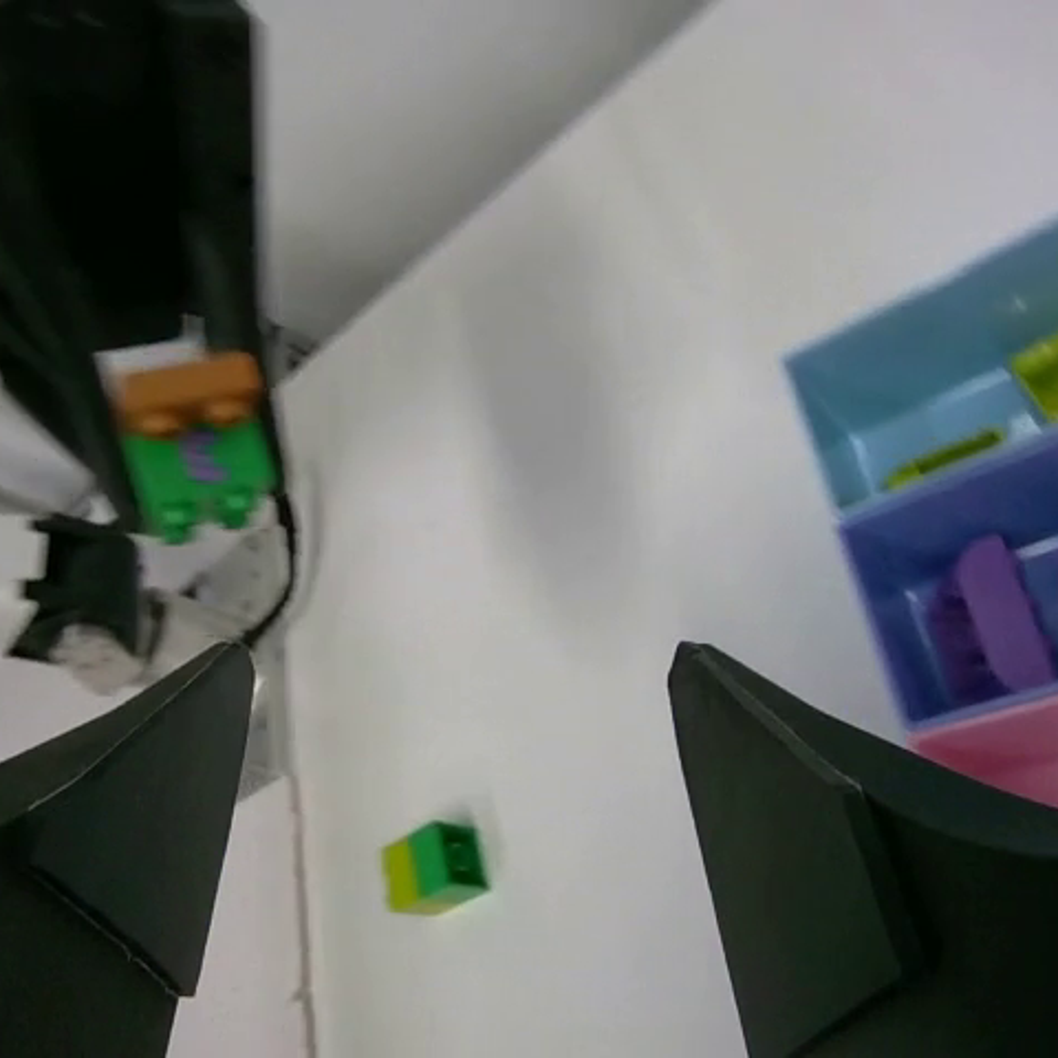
To grasp the green-yellow lego at pixel (433, 869), the gripper must open about 4.7cm.
From the lens, the green-yellow lego at pixel (433, 869) is about 40.6cm away.
